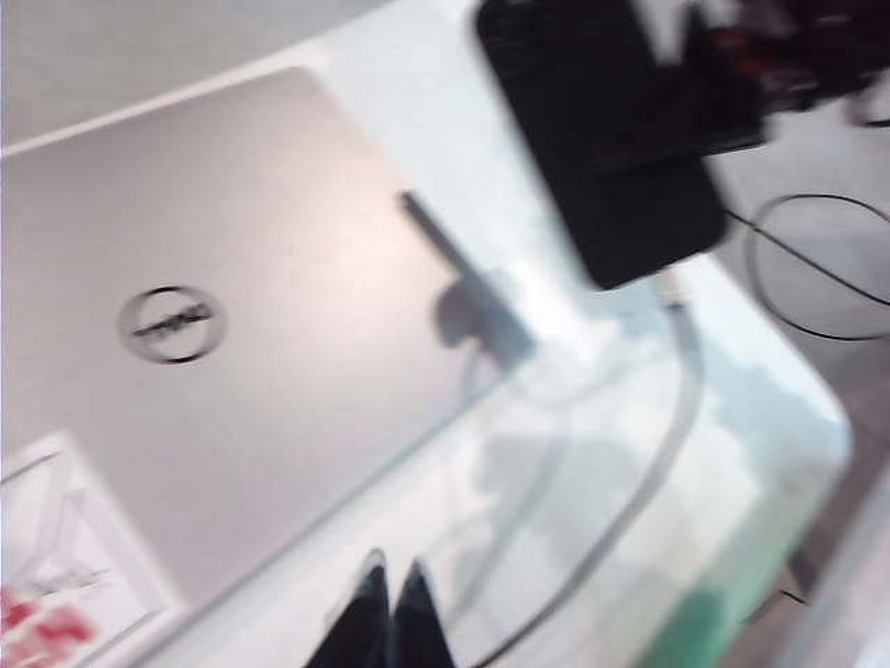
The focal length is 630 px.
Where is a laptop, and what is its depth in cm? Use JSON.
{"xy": [227, 285], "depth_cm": 31.6}
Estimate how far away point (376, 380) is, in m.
0.32
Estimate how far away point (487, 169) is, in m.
0.44
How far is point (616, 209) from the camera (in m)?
0.31
